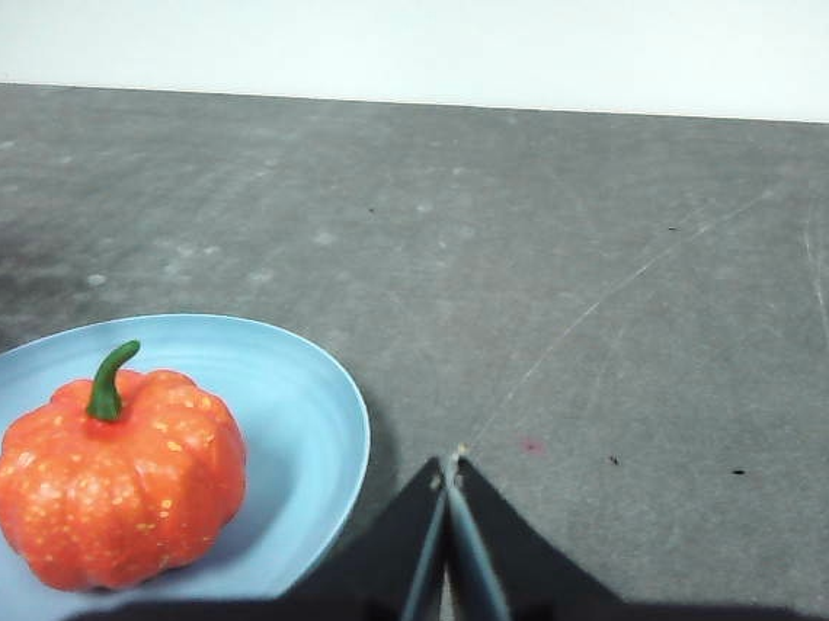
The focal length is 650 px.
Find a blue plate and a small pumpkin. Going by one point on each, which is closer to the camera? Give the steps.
Blue plate: at (293, 399), depth ~ 31.6 cm
Small pumpkin: at (118, 480), depth ~ 21.1 cm
Depths: 21.1 < 31.6
Answer: small pumpkin
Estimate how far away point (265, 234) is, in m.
0.471
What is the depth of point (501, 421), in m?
0.315
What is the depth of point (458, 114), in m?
0.711
